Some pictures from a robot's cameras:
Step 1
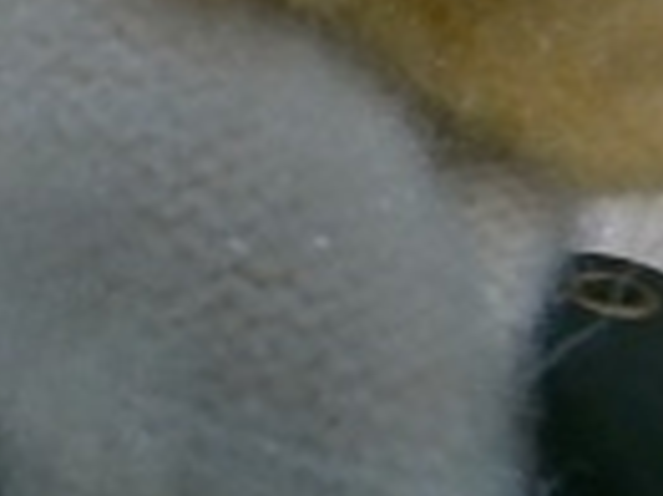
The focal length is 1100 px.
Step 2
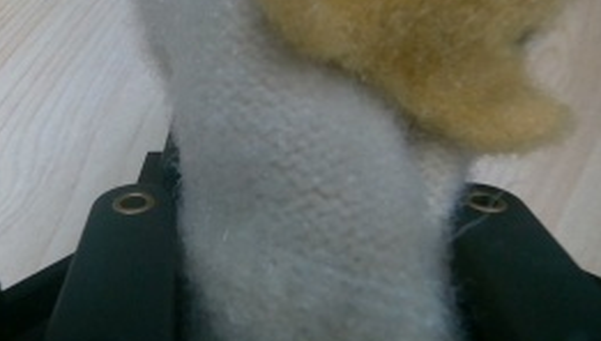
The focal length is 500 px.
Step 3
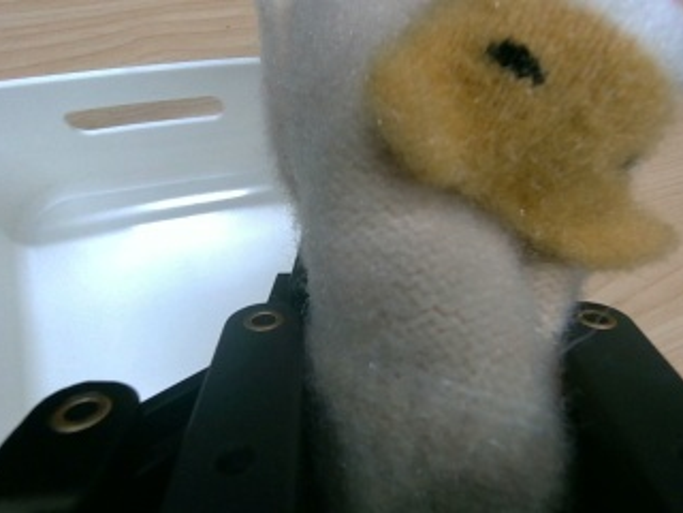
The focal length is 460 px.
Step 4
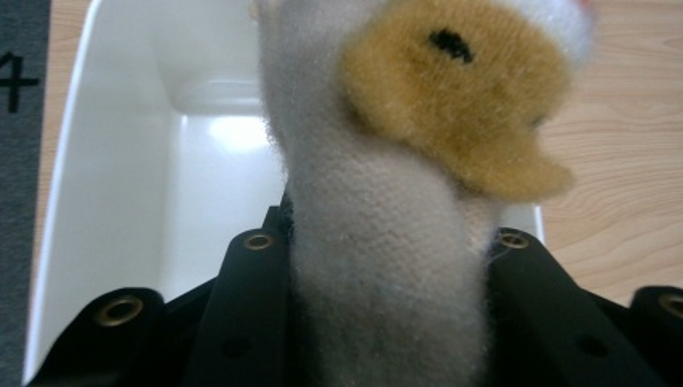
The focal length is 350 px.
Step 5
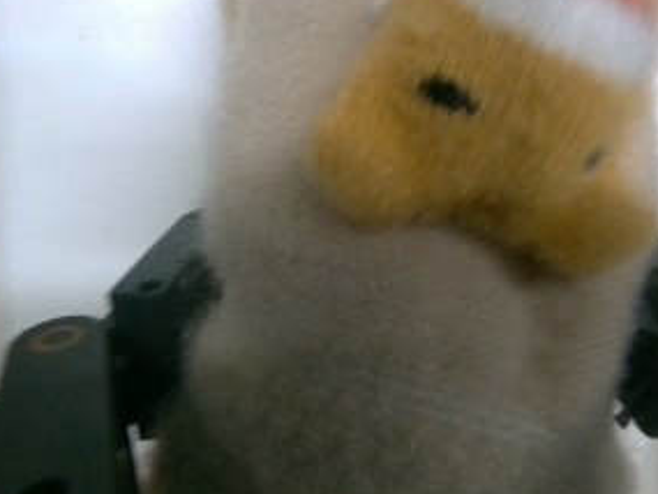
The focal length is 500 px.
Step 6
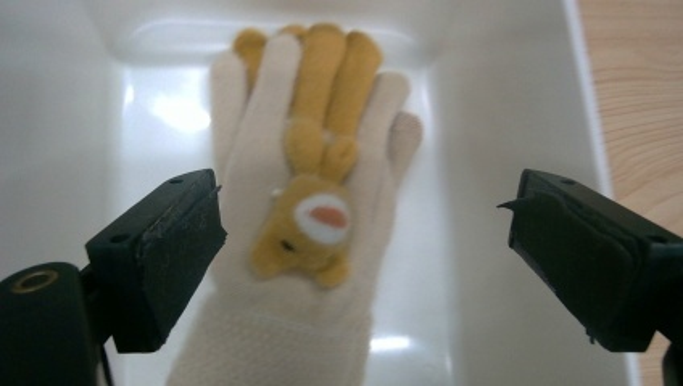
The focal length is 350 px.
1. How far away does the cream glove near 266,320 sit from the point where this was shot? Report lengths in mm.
Roughly 152 mm.
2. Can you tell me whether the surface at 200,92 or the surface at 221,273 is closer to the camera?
The surface at 221,273.
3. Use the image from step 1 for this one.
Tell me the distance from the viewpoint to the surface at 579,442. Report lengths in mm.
Roughly 73 mm.
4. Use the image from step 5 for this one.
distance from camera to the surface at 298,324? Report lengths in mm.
Roughly 65 mm.
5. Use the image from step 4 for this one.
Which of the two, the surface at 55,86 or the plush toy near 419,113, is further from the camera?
The surface at 55,86.
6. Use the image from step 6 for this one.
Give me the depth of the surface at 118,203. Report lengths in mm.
Roughly 174 mm.
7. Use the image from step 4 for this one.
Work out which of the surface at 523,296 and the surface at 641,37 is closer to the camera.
The surface at 523,296.
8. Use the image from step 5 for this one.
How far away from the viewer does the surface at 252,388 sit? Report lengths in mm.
Roughly 67 mm.
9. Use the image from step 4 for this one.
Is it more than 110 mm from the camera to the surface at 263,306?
No.
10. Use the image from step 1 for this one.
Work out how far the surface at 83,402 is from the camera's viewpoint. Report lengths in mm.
Roughly 67 mm.
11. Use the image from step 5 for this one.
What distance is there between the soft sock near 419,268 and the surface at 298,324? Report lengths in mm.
Roughly 17 mm.
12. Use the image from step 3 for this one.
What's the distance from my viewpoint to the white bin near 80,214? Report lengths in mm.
Roughly 274 mm.
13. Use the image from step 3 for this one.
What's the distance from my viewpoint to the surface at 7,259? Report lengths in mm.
Roughly 258 mm.
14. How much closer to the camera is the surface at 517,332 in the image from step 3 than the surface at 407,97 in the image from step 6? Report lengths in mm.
151 mm.
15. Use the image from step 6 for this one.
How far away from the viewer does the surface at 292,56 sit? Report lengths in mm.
Roughly 177 mm.
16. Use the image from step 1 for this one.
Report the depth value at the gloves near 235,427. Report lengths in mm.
Roughly 66 mm.
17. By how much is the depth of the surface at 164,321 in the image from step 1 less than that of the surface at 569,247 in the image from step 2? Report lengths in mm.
153 mm.
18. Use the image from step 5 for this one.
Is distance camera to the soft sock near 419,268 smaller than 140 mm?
Yes.
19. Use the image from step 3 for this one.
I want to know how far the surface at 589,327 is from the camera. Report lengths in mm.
Roughly 76 mm.
